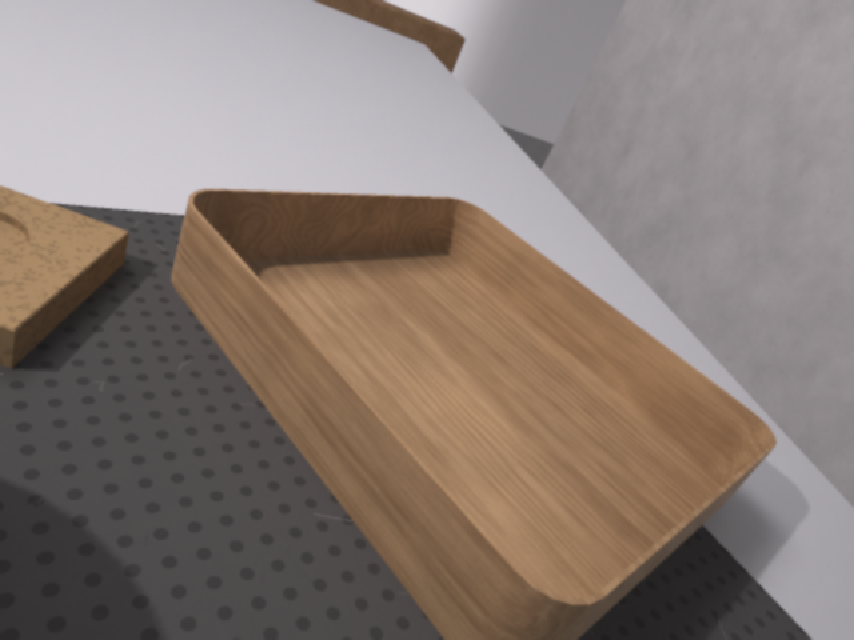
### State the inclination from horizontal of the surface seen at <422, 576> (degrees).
90

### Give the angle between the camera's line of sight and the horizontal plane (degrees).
28

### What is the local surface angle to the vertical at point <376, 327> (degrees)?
90

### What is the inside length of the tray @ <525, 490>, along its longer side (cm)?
19.1

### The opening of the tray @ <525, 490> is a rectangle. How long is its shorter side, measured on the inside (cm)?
16.6

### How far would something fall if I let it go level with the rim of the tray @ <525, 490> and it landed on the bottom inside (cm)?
3.3

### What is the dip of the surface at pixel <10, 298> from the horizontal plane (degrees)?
0

